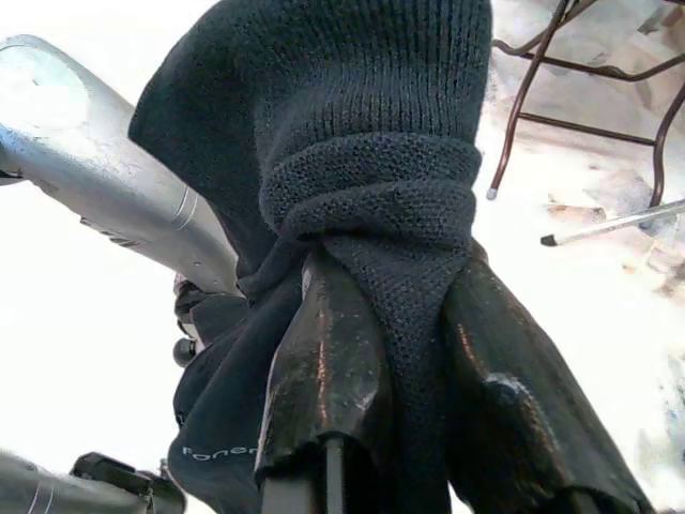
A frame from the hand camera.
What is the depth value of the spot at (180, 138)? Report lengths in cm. Close to 12.2 centimeters.
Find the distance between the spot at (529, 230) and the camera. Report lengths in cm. 106.2 centimeters from the camera.
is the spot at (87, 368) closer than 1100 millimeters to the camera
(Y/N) Y
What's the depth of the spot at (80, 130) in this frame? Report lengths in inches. The spot at (80, 130) sits about 9.9 inches away.
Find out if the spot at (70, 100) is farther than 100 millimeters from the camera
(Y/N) Y
